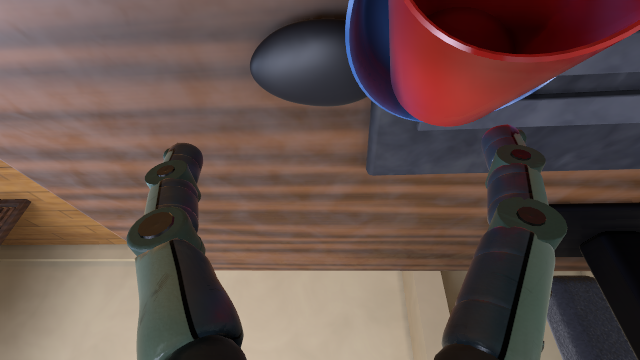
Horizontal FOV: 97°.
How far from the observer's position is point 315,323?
206.7cm

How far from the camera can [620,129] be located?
0.253 metres

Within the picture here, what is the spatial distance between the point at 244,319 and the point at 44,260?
1873 millimetres

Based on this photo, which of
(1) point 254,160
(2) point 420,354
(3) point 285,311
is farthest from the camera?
(3) point 285,311

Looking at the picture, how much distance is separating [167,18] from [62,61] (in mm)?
108

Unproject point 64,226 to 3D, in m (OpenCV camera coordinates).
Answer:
(-1.961, 0.357, 2.192)

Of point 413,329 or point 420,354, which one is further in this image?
point 413,329

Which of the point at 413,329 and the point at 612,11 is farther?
the point at 413,329

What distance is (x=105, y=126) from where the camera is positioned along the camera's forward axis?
293mm

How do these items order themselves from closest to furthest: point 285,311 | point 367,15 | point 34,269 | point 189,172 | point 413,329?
1. point 189,172
2. point 367,15
3. point 413,329
4. point 285,311
5. point 34,269

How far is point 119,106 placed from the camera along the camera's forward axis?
0.271 meters

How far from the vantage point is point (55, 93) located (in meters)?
0.260

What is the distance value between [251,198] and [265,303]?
6.633ft

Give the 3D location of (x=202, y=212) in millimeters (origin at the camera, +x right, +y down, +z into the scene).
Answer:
(-180, 50, 438)

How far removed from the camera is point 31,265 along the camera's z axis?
2.516 metres

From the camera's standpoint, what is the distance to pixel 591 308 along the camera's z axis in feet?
3.365

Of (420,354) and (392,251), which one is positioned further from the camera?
(420,354)

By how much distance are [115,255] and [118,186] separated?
255.7 centimetres

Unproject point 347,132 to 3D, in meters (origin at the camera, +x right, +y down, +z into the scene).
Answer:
(0.028, -0.048, 0.291)

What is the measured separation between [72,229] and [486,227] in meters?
2.846

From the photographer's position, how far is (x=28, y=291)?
7.807ft

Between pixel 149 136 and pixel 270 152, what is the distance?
12.8 cm

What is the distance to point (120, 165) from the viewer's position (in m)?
0.346
